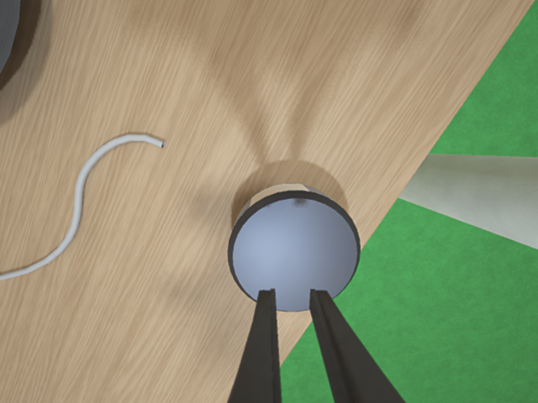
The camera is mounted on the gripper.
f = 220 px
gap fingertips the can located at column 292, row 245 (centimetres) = 5.1
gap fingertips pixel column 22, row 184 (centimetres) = 20.4
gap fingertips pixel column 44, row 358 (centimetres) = 25.5
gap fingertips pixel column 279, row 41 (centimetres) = 14.7
